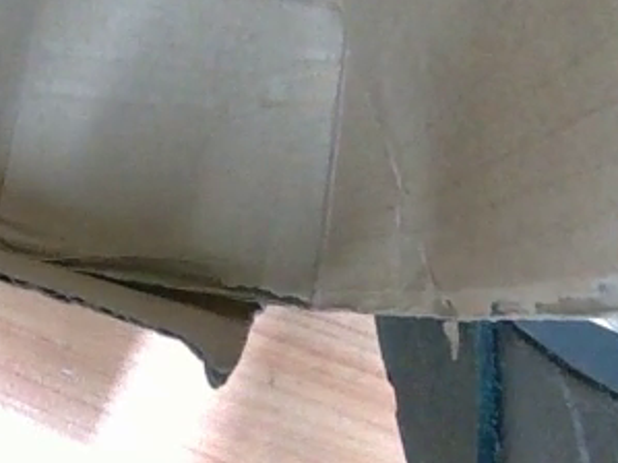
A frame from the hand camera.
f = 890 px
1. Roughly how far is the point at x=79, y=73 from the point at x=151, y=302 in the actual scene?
About 1.8 inches
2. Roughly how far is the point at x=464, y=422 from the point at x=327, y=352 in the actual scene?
About 2.4 inches
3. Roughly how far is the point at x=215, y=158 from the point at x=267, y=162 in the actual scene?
About 0.4 inches
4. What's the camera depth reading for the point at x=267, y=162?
About 6.3 inches
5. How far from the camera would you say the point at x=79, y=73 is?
About 6.3 inches
